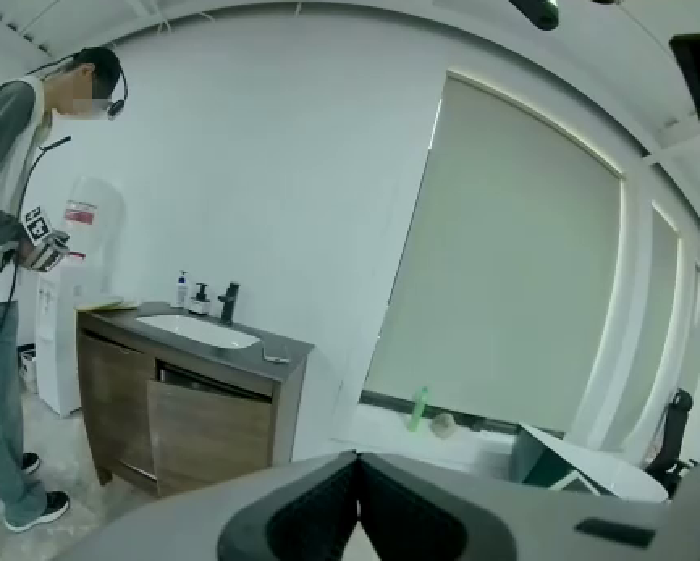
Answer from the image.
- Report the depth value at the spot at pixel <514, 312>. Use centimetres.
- 120.9cm.
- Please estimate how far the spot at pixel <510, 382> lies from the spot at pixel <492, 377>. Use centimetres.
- 13.4cm.
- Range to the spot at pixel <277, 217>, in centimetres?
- 108.0cm.
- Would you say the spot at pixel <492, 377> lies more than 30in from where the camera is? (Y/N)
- Y.
